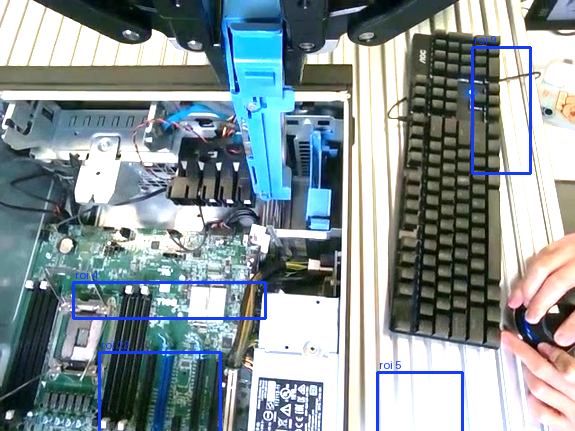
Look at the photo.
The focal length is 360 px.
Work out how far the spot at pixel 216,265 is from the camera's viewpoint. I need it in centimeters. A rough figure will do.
approximately 46 cm

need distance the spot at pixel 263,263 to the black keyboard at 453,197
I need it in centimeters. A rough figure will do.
approximately 26 cm

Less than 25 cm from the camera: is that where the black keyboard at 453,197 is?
no

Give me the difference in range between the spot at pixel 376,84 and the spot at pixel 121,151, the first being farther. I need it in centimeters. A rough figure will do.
approximately 13 cm

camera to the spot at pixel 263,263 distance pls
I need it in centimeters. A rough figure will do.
approximately 40 cm

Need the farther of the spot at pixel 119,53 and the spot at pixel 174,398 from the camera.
the spot at pixel 119,53

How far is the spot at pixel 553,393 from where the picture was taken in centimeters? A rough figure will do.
approximately 37 cm

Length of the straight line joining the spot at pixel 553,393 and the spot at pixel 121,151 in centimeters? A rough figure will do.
approximately 56 cm

